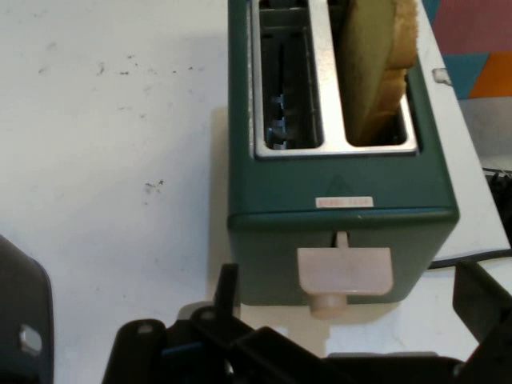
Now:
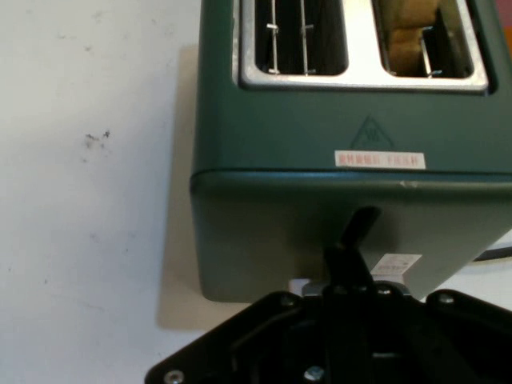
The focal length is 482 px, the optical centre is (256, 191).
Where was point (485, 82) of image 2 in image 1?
[415, 146]
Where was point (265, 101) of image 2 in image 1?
[271, 168]
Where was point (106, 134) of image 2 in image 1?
[161, 182]
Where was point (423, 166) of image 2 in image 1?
[372, 205]
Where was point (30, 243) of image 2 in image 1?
[109, 268]
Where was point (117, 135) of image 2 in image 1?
[169, 183]
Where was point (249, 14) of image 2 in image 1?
[259, 110]
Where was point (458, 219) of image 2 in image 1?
[402, 237]
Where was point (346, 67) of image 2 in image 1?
[323, 141]
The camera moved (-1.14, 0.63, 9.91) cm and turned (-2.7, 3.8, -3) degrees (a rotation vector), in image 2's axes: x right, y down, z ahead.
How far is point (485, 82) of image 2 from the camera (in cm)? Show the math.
Match in image 1: (415, 146)
Lens distortion: small
Corrected for the turn = (415, 146) rotated by (2.7, -3.8, 3) degrees = (384, 132)
Parallax in x = 384 - 485 = -101 px
Pixels from centre = 384 - 256 = 128 px
Depth = (focal length * move right - pixels from centre * move ahead) / parallax = (482 * (-1.14) - 128 * 9.91) / (-101) = (-549.48 - 1268.48) / (-101) = -1817.96 / (-101) = 18.0 cm
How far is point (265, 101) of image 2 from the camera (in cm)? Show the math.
Match in image 1: (271, 168)
Lens distortion: small
Corrected for the turn = (271, 168) rotated by (2.7, -3.8, 3) degrees = (241, 145)
Parallax in y = 145 - 101 = 44 px
Pixels from centre = 145 - 191 = -46 px
Depth = (focal length * move down - pixels from centre * move ahead) / parallax = (482 * 0.63 - (-46) * 9.91) / 44 = (303.66 - (-455.86)) / 44 = 759.52 / 44 = 17.3 cm
